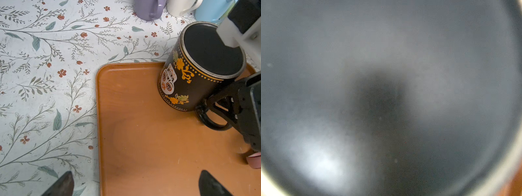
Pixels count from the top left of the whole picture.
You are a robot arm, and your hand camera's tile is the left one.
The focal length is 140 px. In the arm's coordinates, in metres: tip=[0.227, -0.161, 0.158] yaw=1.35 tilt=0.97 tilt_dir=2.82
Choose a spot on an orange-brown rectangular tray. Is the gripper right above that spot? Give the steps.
Orange-brown rectangular tray: pixel (130, 146)
Going straight down, the gripper lands at: (121, 180)
Gap right in the image ~ 0.014 m
Gap up in the image ~ 0.046 m
Image right, in the arm's axes = (cos(yaw), sin(yaw)) = (cos(1.35), sin(1.35)) = (0.219, 0.976)
Image up, in the arm's axes = (-sin(yaw), cos(yaw)) = (-0.976, 0.219)
Move = gap right * image right + gap up * image up = 0.014 * (0.219, 0.976) + 0.046 * (-0.976, 0.219) = (-0.042, 0.024) m
New position = tip + move = (0.227, -0.161) + (-0.042, 0.024) = (0.185, -0.137) m
Distance to move = sqrt((-0.042)**2 + 0.024**2) = 0.048 m
Lined up (within 0.02 m)? 0.048 >= 0.02, so no
